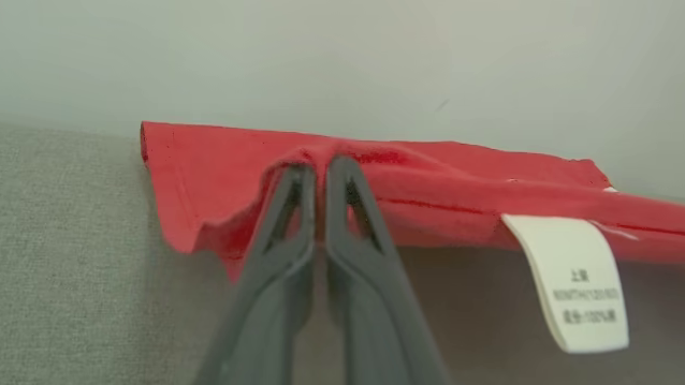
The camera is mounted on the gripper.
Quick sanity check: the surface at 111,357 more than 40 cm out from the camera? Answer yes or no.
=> no
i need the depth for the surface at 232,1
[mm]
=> around 448 mm
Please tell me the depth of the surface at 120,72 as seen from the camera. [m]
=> around 0.455 m
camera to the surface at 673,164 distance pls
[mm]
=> around 745 mm
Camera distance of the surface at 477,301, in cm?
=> around 30.6 cm
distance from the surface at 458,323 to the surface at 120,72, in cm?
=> around 35.7 cm
